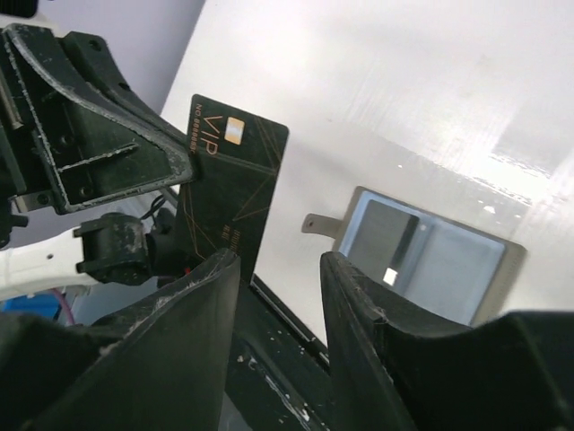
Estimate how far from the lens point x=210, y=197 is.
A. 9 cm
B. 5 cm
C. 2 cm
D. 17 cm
D
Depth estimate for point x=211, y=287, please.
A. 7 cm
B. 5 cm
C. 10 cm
C
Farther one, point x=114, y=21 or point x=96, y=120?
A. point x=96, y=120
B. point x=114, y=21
B
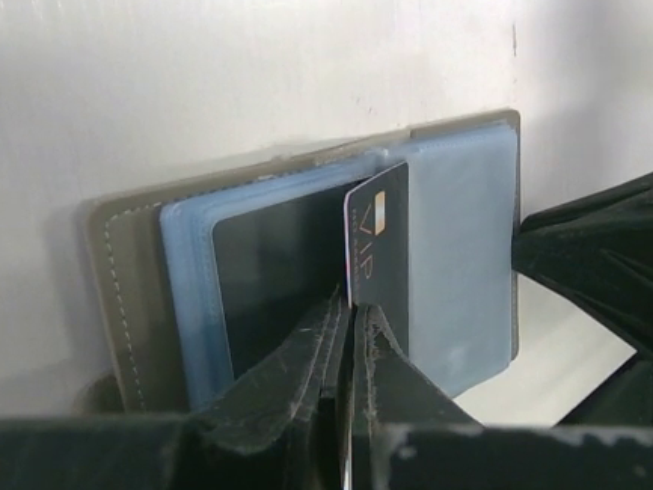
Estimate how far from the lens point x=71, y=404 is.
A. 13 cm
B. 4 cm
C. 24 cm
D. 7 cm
A
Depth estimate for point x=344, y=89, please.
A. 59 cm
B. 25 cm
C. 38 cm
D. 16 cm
D
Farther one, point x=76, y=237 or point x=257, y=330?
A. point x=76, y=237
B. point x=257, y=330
B
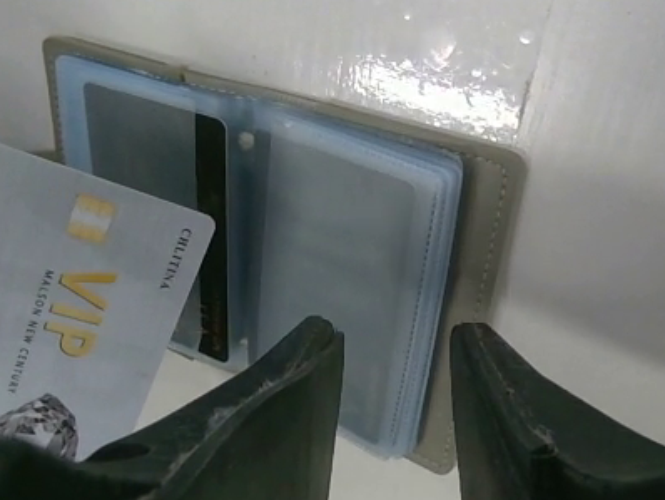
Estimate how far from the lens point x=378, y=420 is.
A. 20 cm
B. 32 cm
A
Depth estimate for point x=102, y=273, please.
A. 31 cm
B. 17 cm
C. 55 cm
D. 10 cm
B
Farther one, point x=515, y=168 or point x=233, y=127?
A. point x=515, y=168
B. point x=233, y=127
B
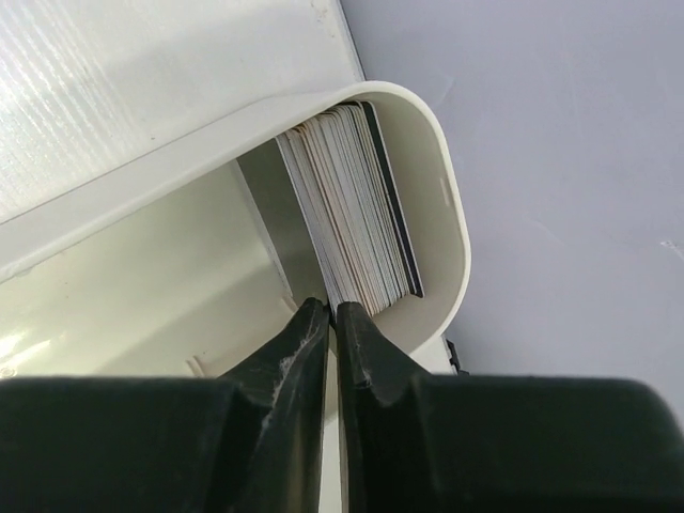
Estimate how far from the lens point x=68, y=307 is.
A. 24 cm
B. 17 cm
B
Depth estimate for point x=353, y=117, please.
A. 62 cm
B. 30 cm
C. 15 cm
C
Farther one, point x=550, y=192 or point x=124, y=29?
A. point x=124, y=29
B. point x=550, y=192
B
